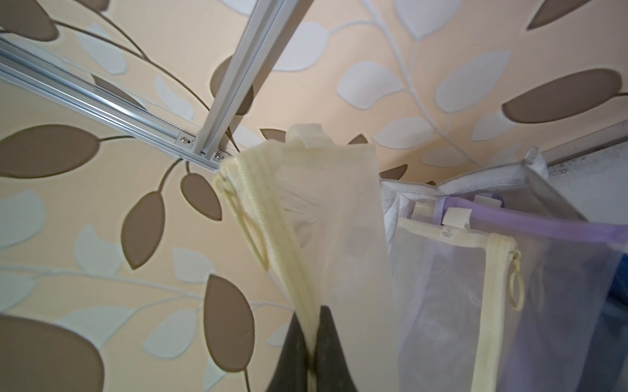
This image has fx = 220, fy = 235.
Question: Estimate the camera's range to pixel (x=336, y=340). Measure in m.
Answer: Close to 0.073 m.

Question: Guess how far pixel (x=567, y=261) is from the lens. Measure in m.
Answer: Approximately 0.127 m.

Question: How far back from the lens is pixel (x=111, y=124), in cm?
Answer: Roughly 35.6 cm from the viewpoint.

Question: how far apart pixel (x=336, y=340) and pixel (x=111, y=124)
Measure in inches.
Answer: Just about 18.3 in.

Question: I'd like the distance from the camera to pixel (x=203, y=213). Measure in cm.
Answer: Somewhere near 40.1 cm.

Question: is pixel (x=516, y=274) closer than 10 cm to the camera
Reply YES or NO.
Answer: NO

